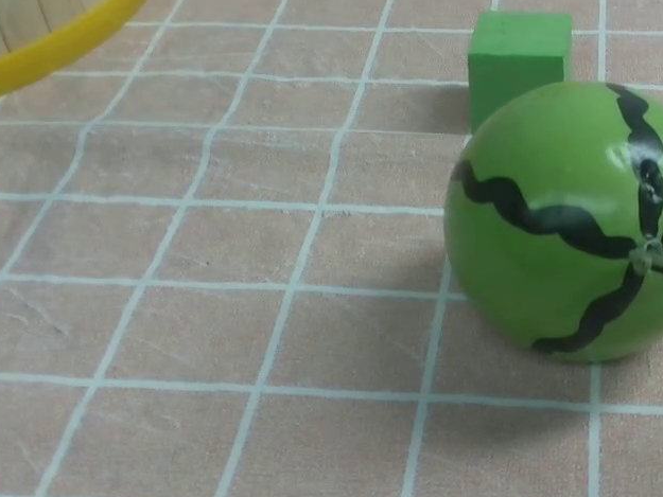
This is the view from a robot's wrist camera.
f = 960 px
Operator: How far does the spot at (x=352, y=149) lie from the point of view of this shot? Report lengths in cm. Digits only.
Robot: 36.6
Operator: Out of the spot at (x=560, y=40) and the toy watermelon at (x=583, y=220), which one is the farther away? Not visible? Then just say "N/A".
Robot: spot at (x=560, y=40)
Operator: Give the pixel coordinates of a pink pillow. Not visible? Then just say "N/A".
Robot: N/A
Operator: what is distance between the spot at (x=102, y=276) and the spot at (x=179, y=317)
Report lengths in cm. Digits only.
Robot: 3.7
